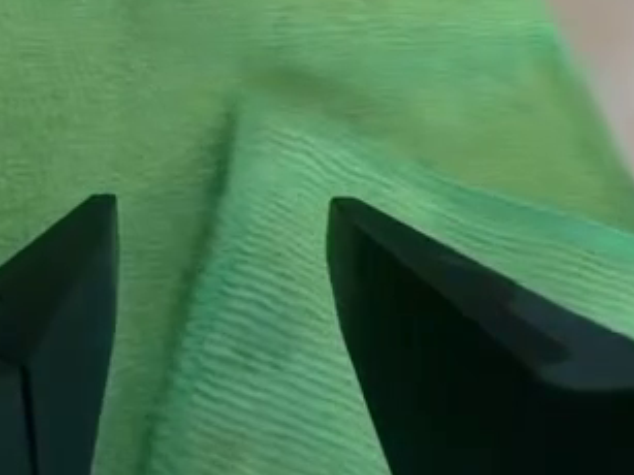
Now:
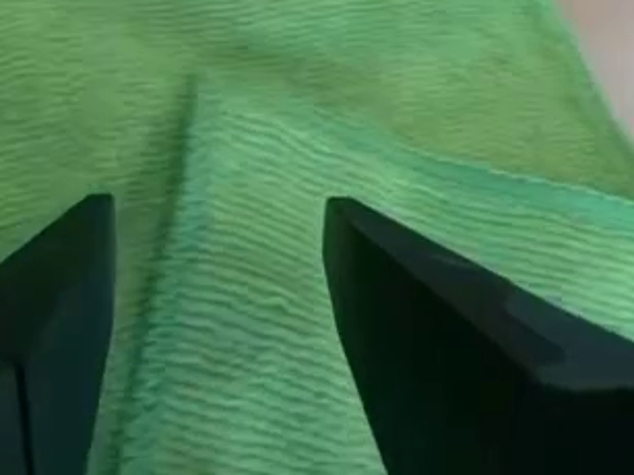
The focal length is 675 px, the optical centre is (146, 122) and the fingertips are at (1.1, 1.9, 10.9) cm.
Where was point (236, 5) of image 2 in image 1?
[281, 36]
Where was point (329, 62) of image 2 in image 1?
[363, 96]
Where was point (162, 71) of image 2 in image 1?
[210, 91]
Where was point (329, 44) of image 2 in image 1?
[362, 79]
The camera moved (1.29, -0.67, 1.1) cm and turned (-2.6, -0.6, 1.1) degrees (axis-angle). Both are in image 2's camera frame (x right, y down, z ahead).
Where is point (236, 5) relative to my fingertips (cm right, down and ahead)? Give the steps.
Match in image 1: (281, 36)
Lens distortion: small
With the camera's turn undone = (281, 36) rotated by (2.6, 0.6, -1.1) degrees = (287, 2)
Parallax in x = 287 - 236 = 51 px
Pixels from centre = 287 - 146 = 141 px
Depth = (focal length × move right - pixels from centre × move ahead) / parallax = (675 × 1.29 - 141 × 1.1) / 51 = (870.75 - 155.1) / 51 = 715.65 / 51 = 14.0 cm
Right of the camera = (x - centre x) × depth / focal length = (236 - 146) × 14.0 / 675 = 1.9 cm
Down from the camera = (y - centre y) × depth / focal length = (5 - 122) × 14.0 / 675 = -2.4 cm
From the fingertips = (right, down, depth) - fingertips = (1.9, -2.4, 14.0) - (1.1, 1.9, 10.9) = (0.8, -4.3, 3.1) cm
Between the fingers? no
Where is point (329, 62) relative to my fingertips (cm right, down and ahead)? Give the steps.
Match in image 1: (363, 96)
Lens distortion: small
With the camera's turn undone = (363, 96) rotated by (2.6, 0.6, -1.1) degrees = (371, 61)
Parallax in x = 371 - 329 = 42 px
Pixels from centre = 371 - 146 = 225 px
Depth = (focal length × move right - pixels from centre × move ahead) / parallax = (675 × 1.29 - 225 × 1.1) / 42 = (870.75 - 247.5) / 42 = 623.25 / 42 = 14.8 cm
Right of the camera = (x - centre x) × depth / focal length = (329 - 146) × 14.8 / 675 = 4.0 cm
Down from the camera = (y - centre y) × depth / focal length = (62 - 122) × 14.8 / 675 = -1.3 cm
From the fingertips = (right, down, depth) - fingertips = (4.0, -1.3, 14.8) - (1.1, 1.9, 10.9) = (2.9, -3.2, 3.9) cm
Between the fingers? no
